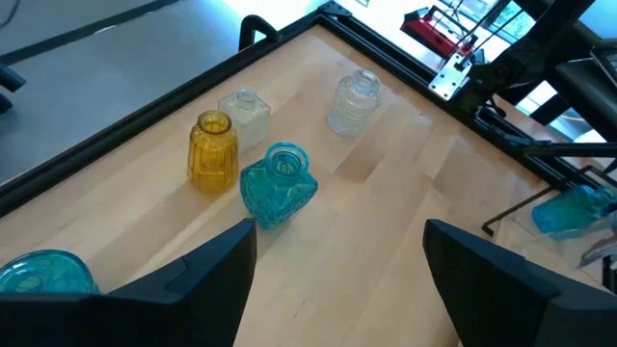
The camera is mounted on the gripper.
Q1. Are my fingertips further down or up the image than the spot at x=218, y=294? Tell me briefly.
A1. In the image, the fingertips appear further up.

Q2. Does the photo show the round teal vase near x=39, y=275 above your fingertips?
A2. No.

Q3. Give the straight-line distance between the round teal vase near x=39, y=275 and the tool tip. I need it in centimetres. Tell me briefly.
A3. Approximately 27.1 centimetres.

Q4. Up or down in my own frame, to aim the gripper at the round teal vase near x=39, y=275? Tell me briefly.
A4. It's down in the gripper's frame.

